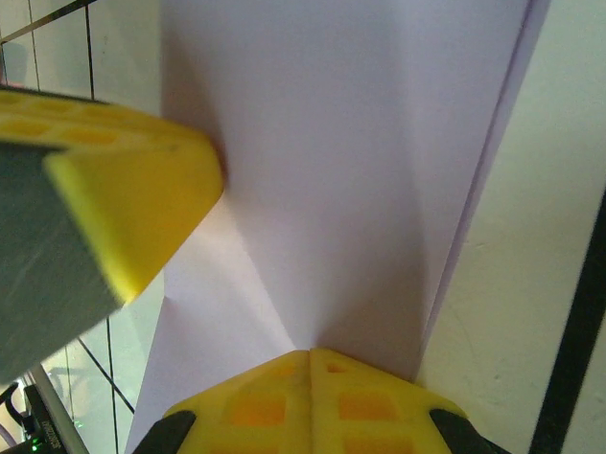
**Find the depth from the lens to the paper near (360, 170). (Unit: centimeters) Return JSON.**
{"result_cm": 7.9}

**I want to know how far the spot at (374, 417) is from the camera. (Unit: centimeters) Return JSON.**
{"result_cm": 6.6}

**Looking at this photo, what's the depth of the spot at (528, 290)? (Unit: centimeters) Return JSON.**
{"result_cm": 5.9}

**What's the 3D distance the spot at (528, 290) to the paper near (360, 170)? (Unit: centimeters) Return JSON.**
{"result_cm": 3.8}

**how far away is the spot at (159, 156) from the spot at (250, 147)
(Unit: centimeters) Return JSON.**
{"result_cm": 2.6}

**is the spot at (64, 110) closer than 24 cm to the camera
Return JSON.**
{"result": true}

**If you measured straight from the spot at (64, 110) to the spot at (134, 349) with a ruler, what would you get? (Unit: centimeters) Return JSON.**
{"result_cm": 12.8}

